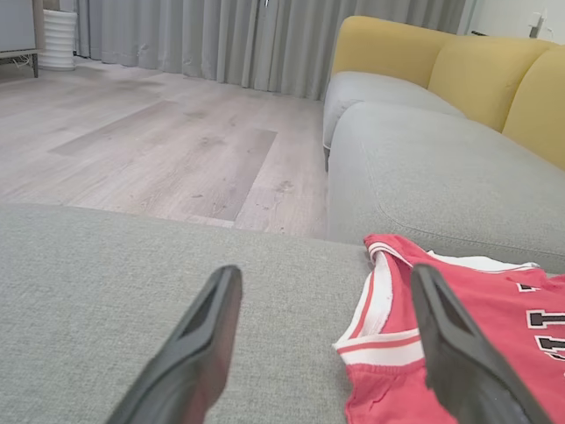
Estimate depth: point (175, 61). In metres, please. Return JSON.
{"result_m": 3.58}
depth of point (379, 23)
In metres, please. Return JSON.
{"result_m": 2.62}
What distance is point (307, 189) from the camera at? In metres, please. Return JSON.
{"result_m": 1.61}
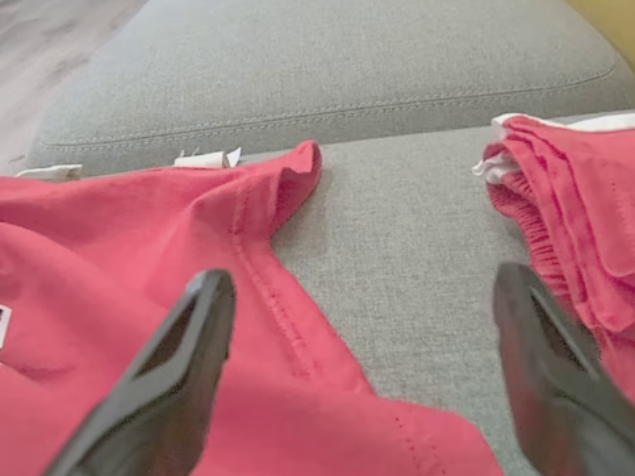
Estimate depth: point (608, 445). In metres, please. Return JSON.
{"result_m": 0.07}
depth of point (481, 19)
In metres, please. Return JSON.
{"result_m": 0.60}
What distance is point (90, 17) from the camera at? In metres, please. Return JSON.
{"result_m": 2.45}
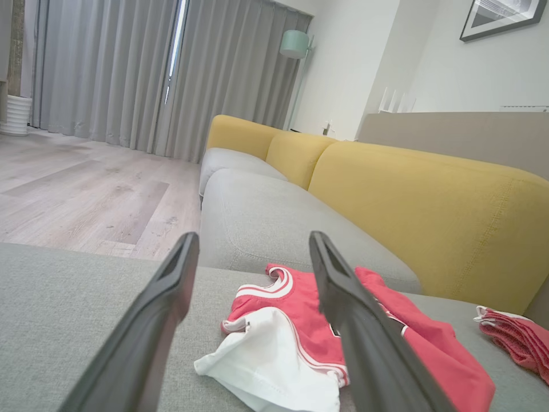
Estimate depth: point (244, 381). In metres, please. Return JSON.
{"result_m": 0.21}
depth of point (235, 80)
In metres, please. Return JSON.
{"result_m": 3.41}
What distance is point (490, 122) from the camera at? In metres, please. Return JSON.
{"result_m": 1.11}
